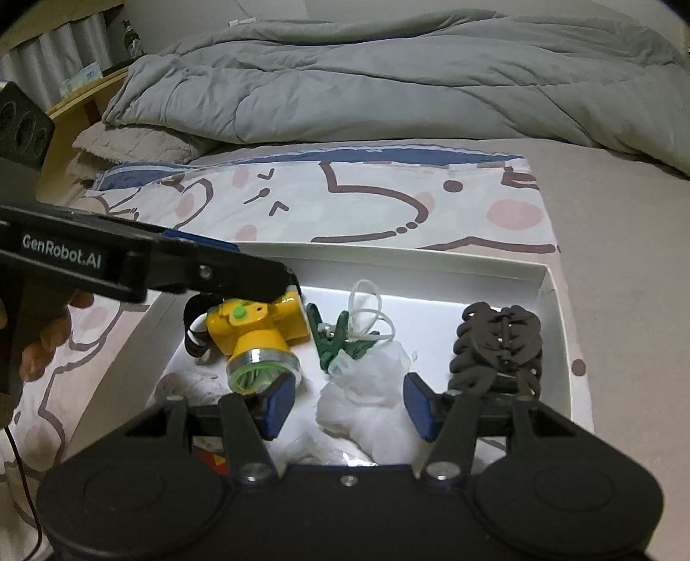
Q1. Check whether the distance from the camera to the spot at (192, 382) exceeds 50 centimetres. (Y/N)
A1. N.

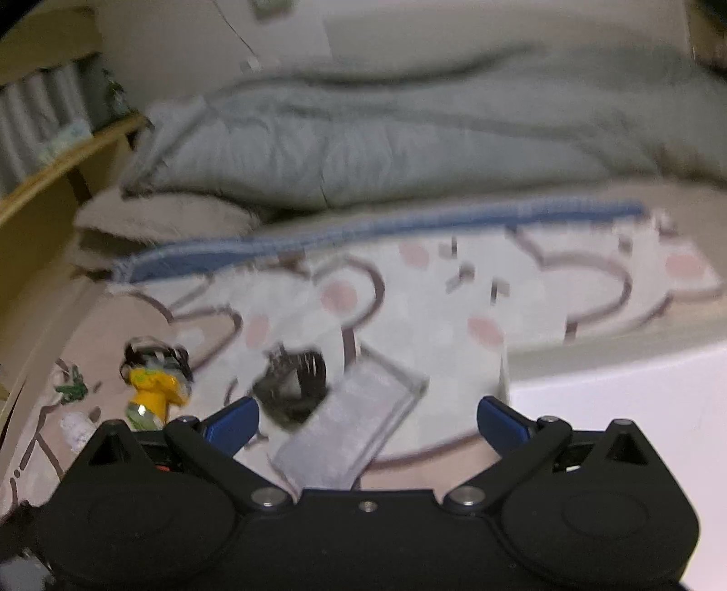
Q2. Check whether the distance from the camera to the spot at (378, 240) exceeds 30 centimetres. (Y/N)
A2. Y.

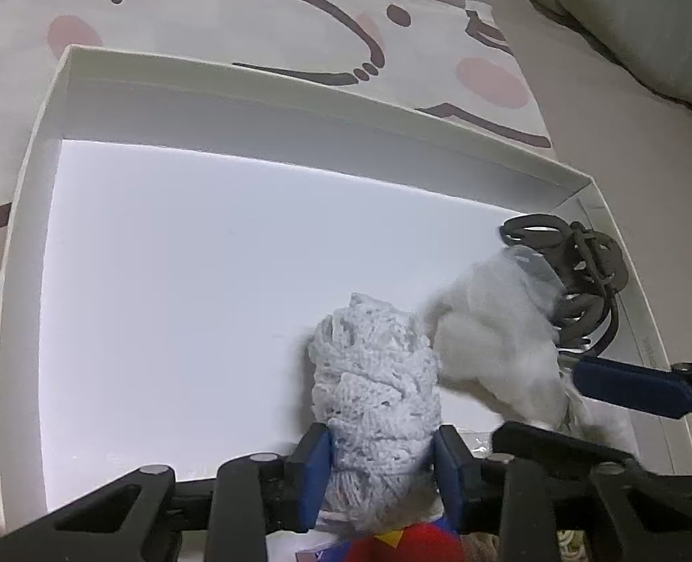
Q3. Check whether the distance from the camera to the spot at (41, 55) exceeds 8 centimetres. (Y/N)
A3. Y.

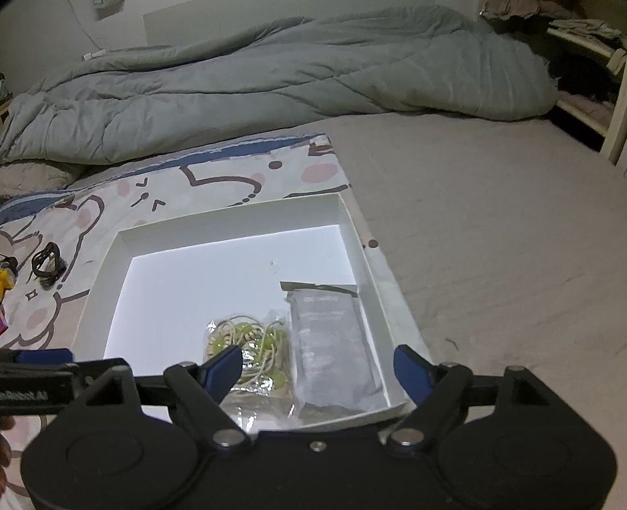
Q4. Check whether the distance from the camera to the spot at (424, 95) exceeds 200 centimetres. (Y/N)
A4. N.

